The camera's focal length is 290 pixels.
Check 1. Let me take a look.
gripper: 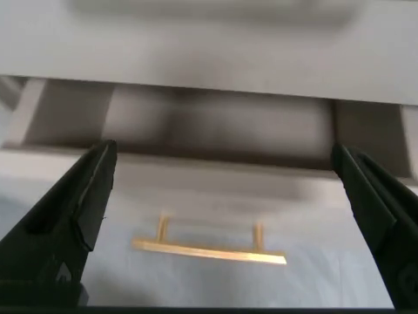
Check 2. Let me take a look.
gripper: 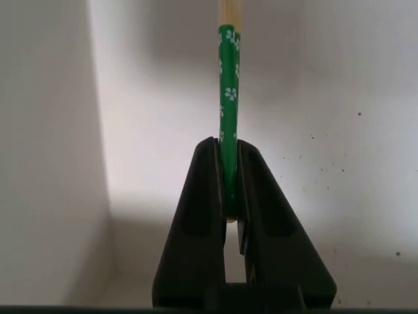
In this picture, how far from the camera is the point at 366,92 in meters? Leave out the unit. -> 0.160
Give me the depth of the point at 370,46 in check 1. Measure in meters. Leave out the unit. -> 0.181
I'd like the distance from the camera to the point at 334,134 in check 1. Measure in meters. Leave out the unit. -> 0.372
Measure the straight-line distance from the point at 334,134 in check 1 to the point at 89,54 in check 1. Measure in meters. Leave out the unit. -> 0.304
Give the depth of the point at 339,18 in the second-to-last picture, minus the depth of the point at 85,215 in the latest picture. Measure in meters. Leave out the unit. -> -0.031
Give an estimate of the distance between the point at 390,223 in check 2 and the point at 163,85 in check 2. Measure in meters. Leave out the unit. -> 0.175
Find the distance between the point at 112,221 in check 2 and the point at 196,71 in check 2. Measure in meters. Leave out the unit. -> 0.140
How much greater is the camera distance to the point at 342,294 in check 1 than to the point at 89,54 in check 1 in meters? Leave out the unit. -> 0.432
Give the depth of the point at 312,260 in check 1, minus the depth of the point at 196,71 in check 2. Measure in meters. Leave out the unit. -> 0.505
